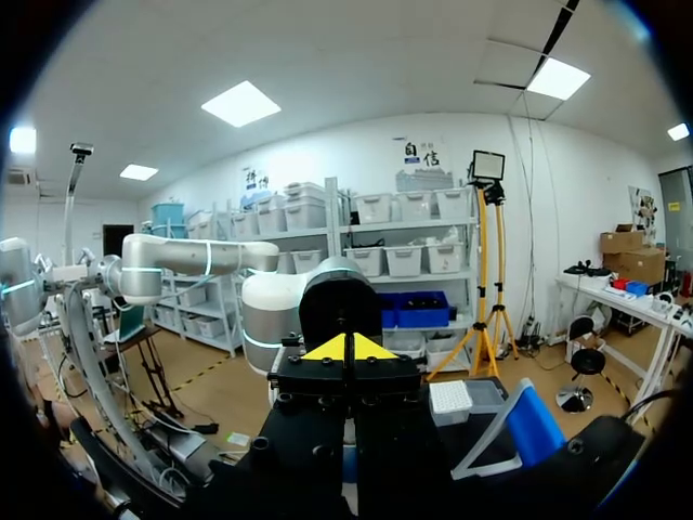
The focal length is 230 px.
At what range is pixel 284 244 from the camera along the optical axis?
2532mm

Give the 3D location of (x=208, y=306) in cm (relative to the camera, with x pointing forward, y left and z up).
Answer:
(259.5, 192.7, -70.9)

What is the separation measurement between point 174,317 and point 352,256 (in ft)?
10.16

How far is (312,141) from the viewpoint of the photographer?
2458 millimetres

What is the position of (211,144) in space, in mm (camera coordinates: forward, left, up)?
(2333, 1823, 1421)

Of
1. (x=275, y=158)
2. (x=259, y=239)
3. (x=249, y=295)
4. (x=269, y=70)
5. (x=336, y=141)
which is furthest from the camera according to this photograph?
(x=275, y=158)

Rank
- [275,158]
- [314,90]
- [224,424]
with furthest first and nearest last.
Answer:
[275,158] → [314,90] → [224,424]

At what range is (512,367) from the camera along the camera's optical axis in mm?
1542

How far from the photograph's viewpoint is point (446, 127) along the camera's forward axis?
2067mm

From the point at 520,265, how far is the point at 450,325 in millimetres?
1108

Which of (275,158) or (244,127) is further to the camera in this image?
(275,158)

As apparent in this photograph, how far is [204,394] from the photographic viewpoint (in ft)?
4.76

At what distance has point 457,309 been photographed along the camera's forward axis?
192.8 cm

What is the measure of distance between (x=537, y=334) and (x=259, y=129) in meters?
4.02

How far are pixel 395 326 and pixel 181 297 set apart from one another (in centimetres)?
288.3

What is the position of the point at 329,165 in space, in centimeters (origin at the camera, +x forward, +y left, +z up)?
(241.6, 24.1, 98.4)

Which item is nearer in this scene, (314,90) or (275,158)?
(314,90)

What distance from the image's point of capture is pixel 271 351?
31.0 centimetres

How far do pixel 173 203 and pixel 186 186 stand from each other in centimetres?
56.6

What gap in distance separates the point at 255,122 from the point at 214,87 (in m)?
0.80

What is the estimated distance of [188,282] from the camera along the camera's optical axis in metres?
2.81

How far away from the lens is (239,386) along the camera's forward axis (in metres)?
1.70
